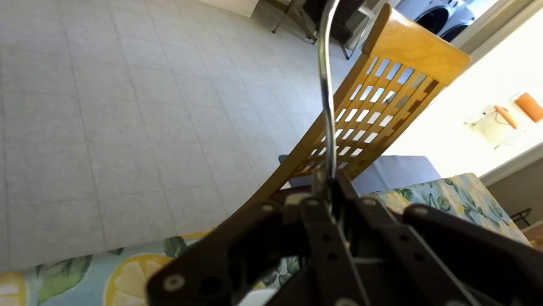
Q: Please tell me whether the point at (355, 197) or the point at (258, 139) is farther from the camera.
A: point at (258, 139)
Q: What is the direct line distance between the point at (224, 275) and the point at (472, 35)? I need it in m.
A: 3.09
Q: how about the point at (145, 29), is it farther than 3 metres from the camera
A: no
Q: At what distance from the camera does the point at (174, 171) appear? I need it in m.
A: 1.26
Q: What is the distance between the camera and the point at (472, 35)? I need it in m.
A: 2.52
Q: Between the point at (282, 72) and the point at (224, 275), which is further from where the shot was taken?
A: point at (282, 72)
